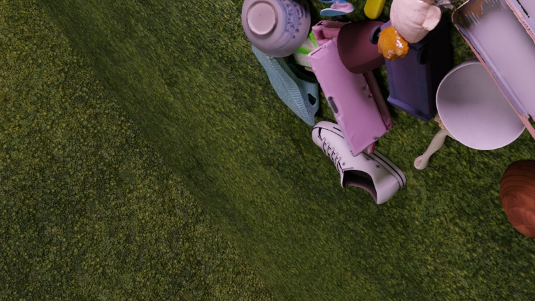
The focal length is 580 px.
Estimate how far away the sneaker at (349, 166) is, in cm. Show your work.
Edge pixels: (313, 127), (403, 187)
Real span across the line of sight ≈ 23.5 cm
Apparent span = √((403 − 313)² + (187 − 127)²) = 108 px
Distance from the camera = focal length × real span ÷ apparent span = 580 × 23.5 ÷ 108 = 126.2 cm
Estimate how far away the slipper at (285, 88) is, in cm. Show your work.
Edge pixels: (251, 48), (318, 109)
Real span across the line of sight ≈ 19.4 cm
Apparent span = √((318 − 251)² + (109 − 48)²) = 91 px
Distance from the camera = focal length × real span ÷ apparent span = 580 × 19.4 ÷ 91 = 123.6 cm
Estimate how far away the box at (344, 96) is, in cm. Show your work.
Edge pixels: (316, 23), (374, 147)
Real span across the line of sight ≈ 24.7 cm
Apparent span = √((374 − 316)² + (147 − 23)²) = 137 px
Distance from the camera = focal length × real span ÷ apparent span = 580 × 24.7 ÷ 137 = 104.6 cm
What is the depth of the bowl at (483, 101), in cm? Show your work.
Edge pixels: (452, 69), (505, 145)
Real span across the line of sight ≈ 13.4 cm
Apparent span = √((505 − 452)² + (145 − 69)²) = 93 px
Distance from the camera = focal length × real span ÷ apparent span = 580 × 13.4 ÷ 93 = 83.6 cm
